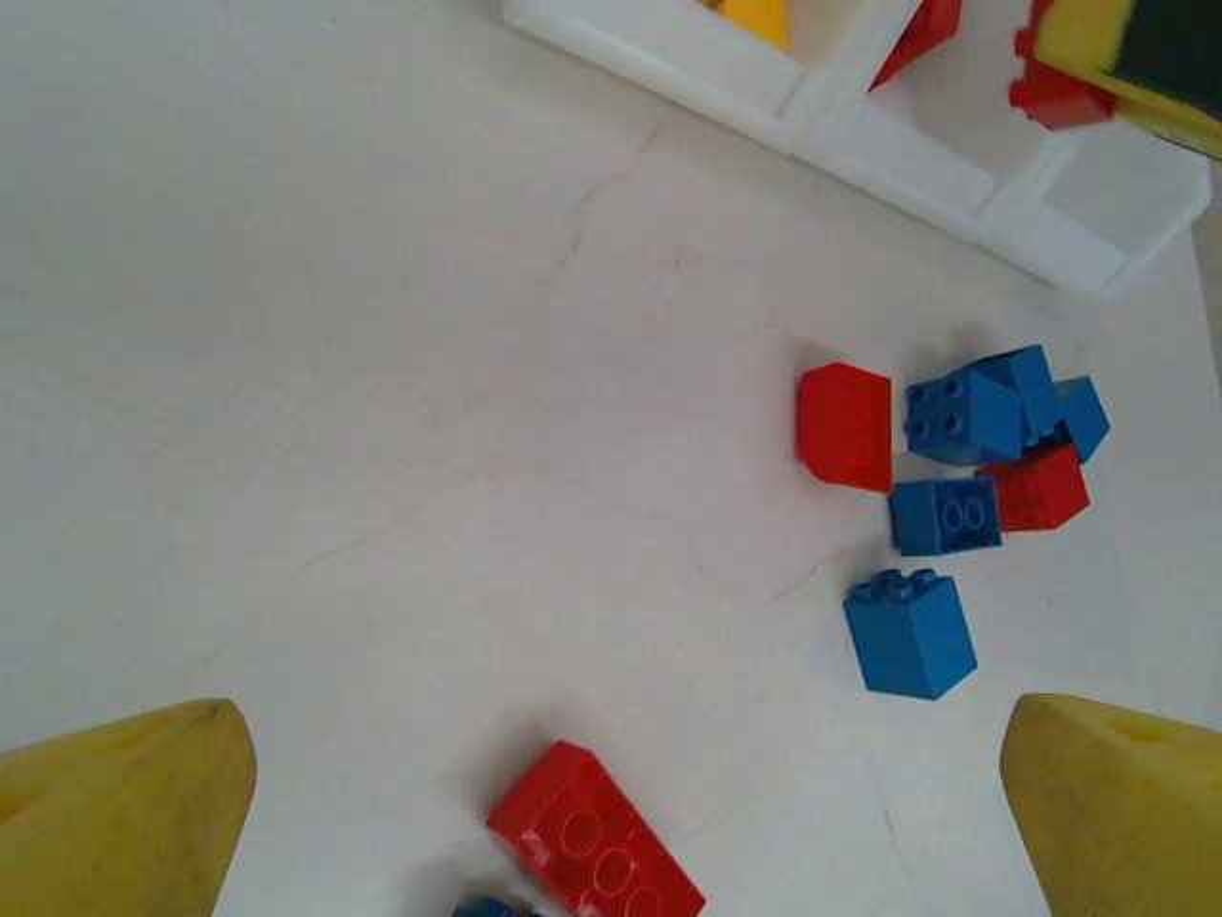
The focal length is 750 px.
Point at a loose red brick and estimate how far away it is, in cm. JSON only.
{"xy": [844, 426], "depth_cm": 28.2}
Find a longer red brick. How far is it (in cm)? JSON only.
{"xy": [594, 862], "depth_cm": 20.6}
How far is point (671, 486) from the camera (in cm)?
26.4
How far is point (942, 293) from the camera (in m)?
0.371
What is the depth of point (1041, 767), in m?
0.086
